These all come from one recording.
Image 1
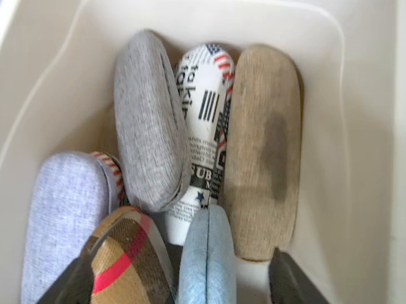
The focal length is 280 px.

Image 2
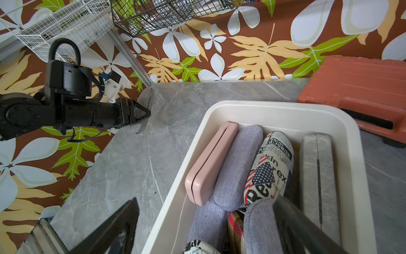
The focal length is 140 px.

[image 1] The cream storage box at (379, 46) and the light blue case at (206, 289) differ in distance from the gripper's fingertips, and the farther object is the cream storage box.
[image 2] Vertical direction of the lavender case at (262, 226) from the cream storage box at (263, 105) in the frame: down
